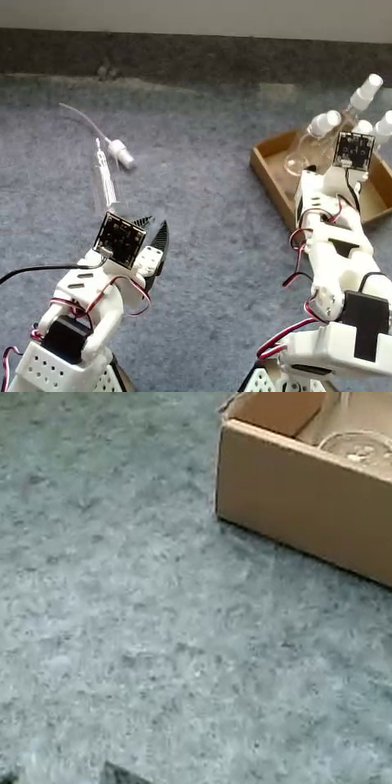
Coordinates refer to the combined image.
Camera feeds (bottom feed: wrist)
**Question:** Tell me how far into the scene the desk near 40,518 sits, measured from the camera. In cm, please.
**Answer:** Maybe 29.5cm.

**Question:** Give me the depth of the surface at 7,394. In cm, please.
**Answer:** 35.5cm, roughly.

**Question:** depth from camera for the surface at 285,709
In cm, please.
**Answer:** 23.7cm, roughly.

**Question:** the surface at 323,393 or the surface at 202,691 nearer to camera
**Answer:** The surface at 202,691 is nearer.

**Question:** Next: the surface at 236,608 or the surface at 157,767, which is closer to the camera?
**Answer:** The surface at 157,767 sits closer.

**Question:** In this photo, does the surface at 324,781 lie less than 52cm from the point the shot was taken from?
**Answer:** yes

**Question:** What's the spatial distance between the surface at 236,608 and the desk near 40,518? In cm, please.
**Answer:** The distance is about 8.6cm.

